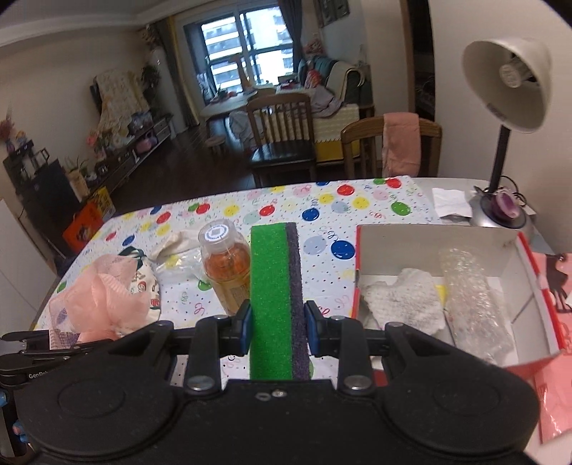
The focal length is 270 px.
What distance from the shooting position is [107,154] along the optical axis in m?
2.709

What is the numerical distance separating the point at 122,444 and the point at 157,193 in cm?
292.3

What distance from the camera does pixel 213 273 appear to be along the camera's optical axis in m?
0.288

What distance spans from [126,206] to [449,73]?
3.001 meters

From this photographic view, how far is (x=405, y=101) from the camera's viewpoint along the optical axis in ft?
5.569

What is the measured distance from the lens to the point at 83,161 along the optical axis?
7.823ft

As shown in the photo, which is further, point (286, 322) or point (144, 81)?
point (144, 81)

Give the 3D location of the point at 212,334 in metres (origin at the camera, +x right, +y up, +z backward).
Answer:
(-0.023, -0.030, -0.083)

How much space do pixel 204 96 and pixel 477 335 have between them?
5.219 meters

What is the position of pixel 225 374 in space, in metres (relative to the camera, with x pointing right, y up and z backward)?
(-0.080, -0.185, -0.340)

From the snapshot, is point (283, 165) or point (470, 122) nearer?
point (470, 122)

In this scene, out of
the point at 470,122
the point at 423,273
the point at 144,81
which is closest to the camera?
the point at 423,273

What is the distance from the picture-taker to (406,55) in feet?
4.742

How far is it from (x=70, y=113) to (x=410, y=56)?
11.500ft

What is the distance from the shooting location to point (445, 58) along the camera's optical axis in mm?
655

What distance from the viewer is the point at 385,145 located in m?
0.978

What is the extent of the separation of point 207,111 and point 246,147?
46.18 inches

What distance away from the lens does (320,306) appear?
1.315 ft

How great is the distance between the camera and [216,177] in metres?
2.542

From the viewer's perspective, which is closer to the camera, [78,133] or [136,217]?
[136,217]

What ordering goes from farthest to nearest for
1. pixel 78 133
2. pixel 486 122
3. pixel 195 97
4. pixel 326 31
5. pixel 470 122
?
pixel 195 97, pixel 326 31, pixel 78 133, pixel 470 122, pixel 486 122

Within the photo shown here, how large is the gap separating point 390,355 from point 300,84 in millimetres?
4242

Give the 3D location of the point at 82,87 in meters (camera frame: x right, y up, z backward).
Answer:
(-2.528, 1.977, -2.199)
